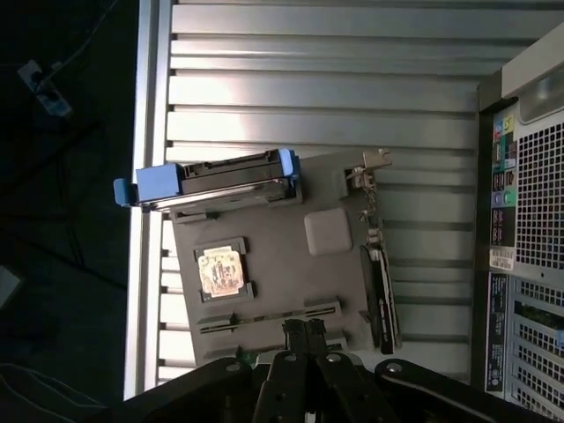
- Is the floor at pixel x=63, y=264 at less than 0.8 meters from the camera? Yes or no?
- no
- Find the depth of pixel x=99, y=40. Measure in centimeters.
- approx. 122.5 centimeters
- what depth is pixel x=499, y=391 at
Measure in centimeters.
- approx. 34.4 centimeters
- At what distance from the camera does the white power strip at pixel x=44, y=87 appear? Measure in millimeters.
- approx. 1202 millimeters
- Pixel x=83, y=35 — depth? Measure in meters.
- approx. 1.228 meters
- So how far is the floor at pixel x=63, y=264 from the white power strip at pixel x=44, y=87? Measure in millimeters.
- approx. 624 millimeters
